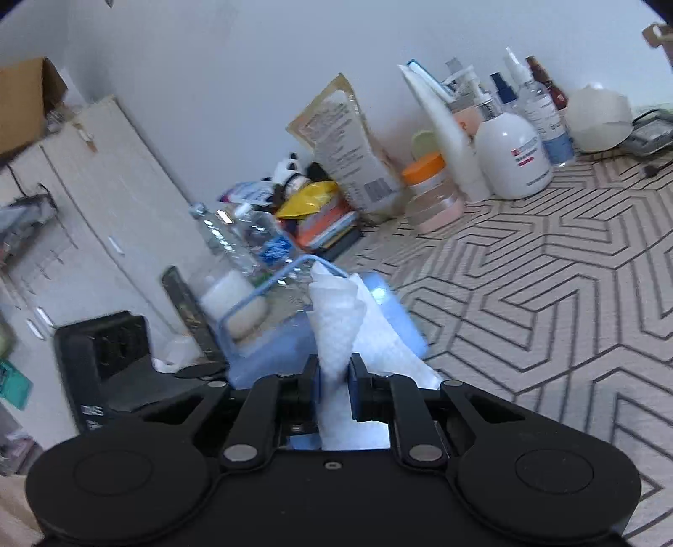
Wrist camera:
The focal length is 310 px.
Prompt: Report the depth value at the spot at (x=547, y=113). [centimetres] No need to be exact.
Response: 22 cm

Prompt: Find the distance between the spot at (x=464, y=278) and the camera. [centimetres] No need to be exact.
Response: 24 cm

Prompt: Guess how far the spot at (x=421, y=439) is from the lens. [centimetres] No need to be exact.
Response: 6 cm

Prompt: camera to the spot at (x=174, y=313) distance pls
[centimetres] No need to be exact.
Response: 102 cm

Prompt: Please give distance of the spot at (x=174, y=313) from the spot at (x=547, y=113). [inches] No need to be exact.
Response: 45 in

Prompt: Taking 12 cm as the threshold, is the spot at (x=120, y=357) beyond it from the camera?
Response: yes

